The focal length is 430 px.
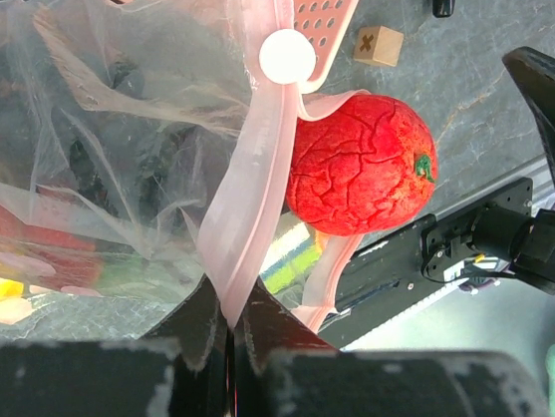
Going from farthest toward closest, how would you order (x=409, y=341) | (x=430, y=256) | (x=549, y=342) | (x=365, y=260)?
(x=549, y=342), (x=409, y=341), (x=430, y=256), (x=365, y=260)

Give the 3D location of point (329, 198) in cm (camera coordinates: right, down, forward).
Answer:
(2.1, -0.4, 18.3)

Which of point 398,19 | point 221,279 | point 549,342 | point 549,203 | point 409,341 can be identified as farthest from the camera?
point 549,342

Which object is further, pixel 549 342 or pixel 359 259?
pixel 549 342

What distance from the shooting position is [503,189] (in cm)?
60.1

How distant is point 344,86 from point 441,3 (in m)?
0.127

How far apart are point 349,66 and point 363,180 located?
28.4cm

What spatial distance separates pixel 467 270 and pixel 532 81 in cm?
48.9

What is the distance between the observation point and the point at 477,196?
1.926ft

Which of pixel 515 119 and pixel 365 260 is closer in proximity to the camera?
pixel 365 260

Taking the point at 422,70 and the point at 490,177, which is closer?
the point at 422,70

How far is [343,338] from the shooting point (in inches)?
20.88

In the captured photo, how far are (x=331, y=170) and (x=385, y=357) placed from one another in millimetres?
148

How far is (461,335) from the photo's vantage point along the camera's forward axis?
2.197ft

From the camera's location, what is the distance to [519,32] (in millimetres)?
536

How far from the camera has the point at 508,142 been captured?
0.588m

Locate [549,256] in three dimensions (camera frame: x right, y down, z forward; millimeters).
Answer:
(287, 51, 483)

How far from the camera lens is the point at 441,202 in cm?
55.7

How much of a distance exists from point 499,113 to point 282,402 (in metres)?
0.612

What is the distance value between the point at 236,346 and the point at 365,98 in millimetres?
137

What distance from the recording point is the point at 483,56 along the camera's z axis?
0.518 meters

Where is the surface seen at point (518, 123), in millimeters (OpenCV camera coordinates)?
(312, -111, 588)

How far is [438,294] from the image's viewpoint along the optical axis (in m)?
0.605
